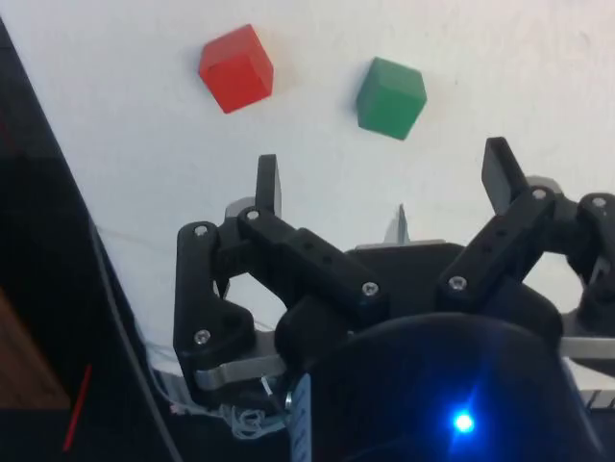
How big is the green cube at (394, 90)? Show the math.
True size ≈ 6.6 cm
Opposite edges: (380, 132), (403, 66)
Apparent size = √((403 − 380)² + (132 − 66)²) = 70 px
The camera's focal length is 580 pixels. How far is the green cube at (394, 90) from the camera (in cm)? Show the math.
Distance from the camera = focal length × true size ÷ apparent size = 580 × 6.6 ÷ 70 = 54.7 cm
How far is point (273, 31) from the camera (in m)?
0.54
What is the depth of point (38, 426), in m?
1.71
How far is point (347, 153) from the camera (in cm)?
64.7
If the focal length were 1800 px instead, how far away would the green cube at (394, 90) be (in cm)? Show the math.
Distance from the camera = focal length × true size ÷ apparent size = 1800 × 6.6 ÷ 70 = 169.7 cm
